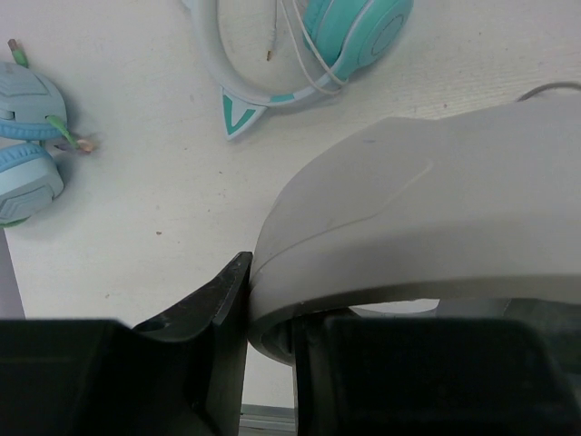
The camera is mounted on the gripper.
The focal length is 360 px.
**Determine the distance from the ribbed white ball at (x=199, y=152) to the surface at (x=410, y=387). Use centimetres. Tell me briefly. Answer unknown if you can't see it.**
unknown

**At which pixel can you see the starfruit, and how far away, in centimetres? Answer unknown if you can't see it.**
unknown

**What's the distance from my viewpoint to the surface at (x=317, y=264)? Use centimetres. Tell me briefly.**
The surface at (x=317, y=264) sits 7.9 cm from the camera.

